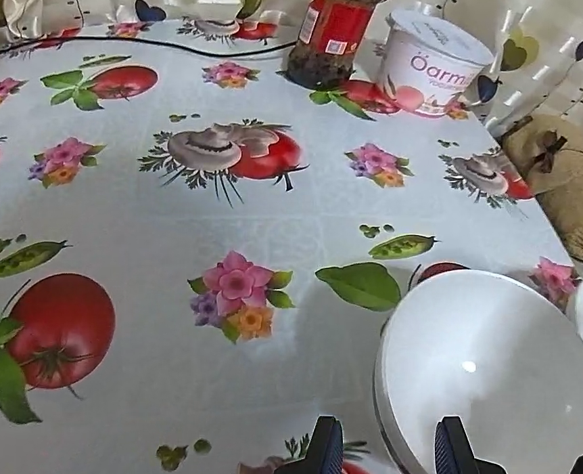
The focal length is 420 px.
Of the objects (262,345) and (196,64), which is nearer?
(262,345)

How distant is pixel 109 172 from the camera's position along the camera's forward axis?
27.1 centimetres

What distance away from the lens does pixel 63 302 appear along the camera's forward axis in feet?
0.67

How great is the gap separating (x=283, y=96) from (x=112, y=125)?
155 mm

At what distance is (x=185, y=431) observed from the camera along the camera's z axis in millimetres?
173

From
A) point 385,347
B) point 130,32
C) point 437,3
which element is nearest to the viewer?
point 385,347

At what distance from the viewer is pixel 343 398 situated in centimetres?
19.6

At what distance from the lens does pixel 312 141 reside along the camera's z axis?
33.5 centimetres

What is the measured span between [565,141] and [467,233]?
0.36m

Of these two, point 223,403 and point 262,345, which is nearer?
point 223,403

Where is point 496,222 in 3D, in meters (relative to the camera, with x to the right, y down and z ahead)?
(0.168, -0.017, 0.318)

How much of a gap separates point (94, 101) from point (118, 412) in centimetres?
26.9

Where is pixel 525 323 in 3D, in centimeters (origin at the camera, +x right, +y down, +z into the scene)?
(10.9, 3.8, 17.0)

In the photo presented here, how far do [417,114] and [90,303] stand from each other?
348 mm

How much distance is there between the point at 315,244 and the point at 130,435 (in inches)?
6.10

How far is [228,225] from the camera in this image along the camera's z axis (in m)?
0.26

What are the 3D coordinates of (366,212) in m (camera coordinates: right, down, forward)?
(0.052, -0.018, 0.289)

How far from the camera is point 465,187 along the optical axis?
341mm

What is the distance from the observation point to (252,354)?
20.4 centimetres

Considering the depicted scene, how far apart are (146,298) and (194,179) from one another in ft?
0.32

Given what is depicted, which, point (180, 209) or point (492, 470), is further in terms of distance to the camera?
point (180, 209)

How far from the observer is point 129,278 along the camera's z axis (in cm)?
22.1

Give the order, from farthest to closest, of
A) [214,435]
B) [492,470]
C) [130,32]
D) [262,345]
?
1. [130,32]
2. [262,345]
3. [214,435]
4. [492,470]
